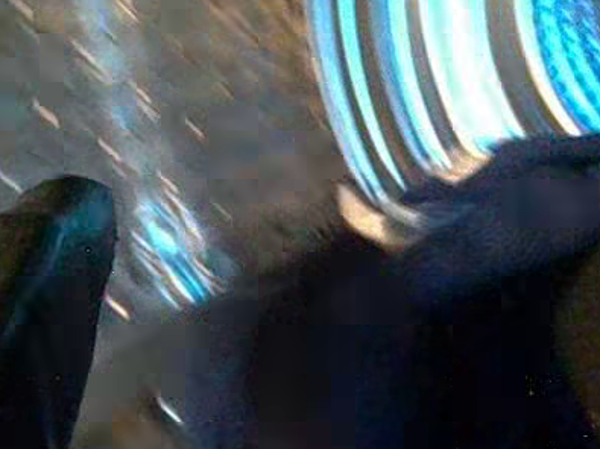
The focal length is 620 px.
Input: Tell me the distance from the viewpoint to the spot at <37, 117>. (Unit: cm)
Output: 34 cm
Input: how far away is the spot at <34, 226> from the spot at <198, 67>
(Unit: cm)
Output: 35 cm
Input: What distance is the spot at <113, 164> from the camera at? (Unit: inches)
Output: 15 in
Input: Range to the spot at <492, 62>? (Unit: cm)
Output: 43 cm
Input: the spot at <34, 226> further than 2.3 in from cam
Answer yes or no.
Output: yes
